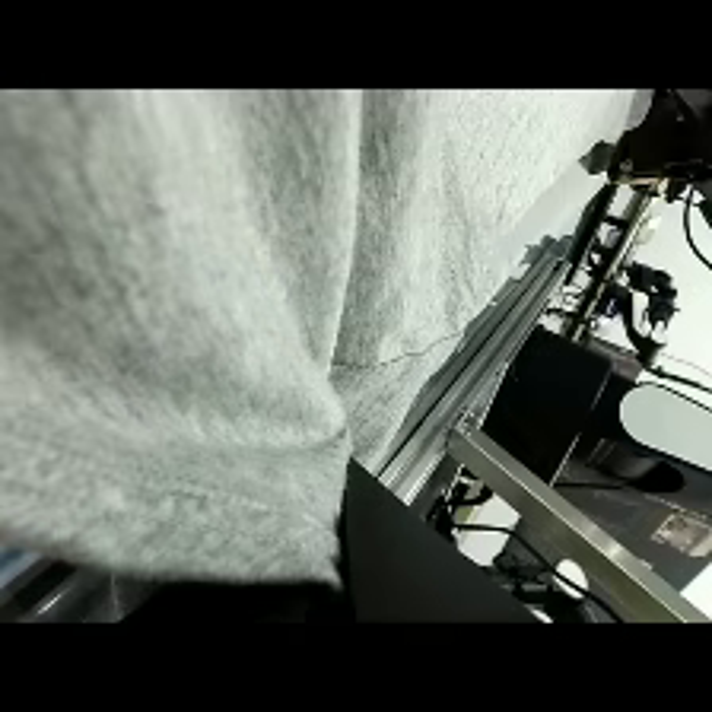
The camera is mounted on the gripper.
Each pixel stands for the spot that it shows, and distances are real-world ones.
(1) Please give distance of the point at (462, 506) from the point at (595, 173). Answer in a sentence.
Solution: The point at (595, 173) lies at a distance from the point at (462, 506) of about 0.34 m.
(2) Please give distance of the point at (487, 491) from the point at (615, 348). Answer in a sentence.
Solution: The point at (615, 348) lies at a distance from the point at (487, 491) of about 2.29 m.
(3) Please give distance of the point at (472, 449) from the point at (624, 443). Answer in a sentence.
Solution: The point at (624, 443) lies at a distance from the point at (472, 449) of about 0.19 m.
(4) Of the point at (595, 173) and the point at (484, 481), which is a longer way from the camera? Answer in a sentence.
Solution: Between the point at (595, 173) and the point at (484, 481), the one lying at greater depth is the point at (595, 173).
